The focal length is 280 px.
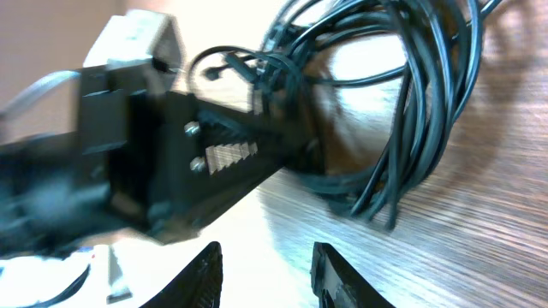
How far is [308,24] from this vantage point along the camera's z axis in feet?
0.562

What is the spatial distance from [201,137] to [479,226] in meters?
0.127

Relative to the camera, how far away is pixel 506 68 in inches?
3.81

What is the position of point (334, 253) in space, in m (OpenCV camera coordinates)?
(0.019, 0.030, 0.082)

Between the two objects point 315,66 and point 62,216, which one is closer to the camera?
point 62,216

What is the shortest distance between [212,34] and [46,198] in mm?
216

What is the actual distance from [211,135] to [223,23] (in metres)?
0.150

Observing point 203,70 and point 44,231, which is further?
point 203,70

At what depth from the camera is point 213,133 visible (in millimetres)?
158

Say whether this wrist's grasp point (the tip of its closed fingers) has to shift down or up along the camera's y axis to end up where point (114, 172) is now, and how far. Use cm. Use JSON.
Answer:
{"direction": "up", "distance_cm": 2.8}

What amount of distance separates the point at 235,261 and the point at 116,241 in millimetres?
608

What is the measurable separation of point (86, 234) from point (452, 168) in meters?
0.158

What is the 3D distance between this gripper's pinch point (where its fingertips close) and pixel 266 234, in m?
0.116

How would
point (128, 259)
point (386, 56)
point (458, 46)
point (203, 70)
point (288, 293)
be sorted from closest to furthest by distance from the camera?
point (458, 46) → point (386, 56) → point (288, 293) → point (203, 70) → point (128, 259)

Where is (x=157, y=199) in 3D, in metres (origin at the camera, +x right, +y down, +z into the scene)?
(-0.049, 0.020, 0.118)

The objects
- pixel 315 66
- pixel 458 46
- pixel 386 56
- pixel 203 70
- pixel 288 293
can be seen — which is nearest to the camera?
pixel 458 46

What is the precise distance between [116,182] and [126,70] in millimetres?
52

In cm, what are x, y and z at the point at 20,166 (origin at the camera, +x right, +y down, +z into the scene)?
(-10.6, 0.6, 11.6)

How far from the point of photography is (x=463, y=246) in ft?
0.353

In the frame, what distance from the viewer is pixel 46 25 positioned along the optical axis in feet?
2.070

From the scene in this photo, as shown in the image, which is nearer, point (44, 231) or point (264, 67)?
point (44, 231)

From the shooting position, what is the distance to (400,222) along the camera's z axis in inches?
5.02

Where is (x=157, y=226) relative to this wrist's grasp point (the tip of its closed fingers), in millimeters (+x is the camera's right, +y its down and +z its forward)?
(-52, -2, 31)

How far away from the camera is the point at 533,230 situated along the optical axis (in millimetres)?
92

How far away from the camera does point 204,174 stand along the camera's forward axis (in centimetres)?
12.9

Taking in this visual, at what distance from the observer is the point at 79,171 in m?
0.097

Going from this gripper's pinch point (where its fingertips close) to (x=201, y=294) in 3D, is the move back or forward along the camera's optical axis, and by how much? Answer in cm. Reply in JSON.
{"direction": "back", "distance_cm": 2.7}
